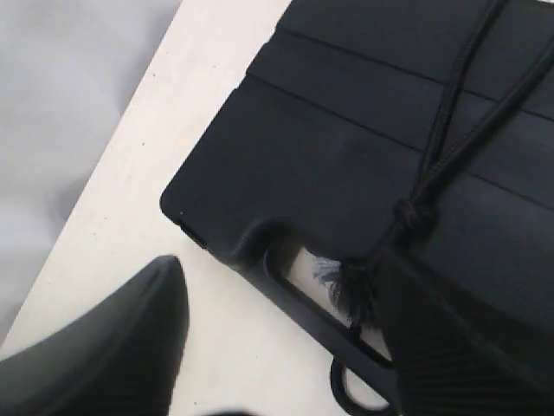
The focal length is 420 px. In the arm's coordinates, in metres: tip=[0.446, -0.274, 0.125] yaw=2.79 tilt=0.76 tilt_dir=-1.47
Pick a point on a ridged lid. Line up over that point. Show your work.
Ridged lid: at (346, 146)
Where the gripper would land: (350, 310)
Error right in the picture ~ -0.001 m
Error up in the picture ~ 0.087 m
Picture right, in the arm's axes = (cos(yaw), sin(yaw)) = (cos(2.79), sin(2.79)) = (-0.939, 0.344)
Picture up, in the arm's axes = (-sin(yaw), cos(yaw)) = (-0.344, -0.939)
Move = error right * picture right + error up * picture up = -0.001 * (-0.939, 0.344) + 0.087 * (-0.344, -0.939) = (-0.029, -0.082) m
Goal = tip + move = (0.446, -0.274) + (-0.029, -0.082) = (0.417, -0.356) m
Length of the move = sqrt((-0.029)**2 + (-0.082)**2) = 0.087 m
Lined up already (within 0.02 m)? 0.087 >= 0.02, so no
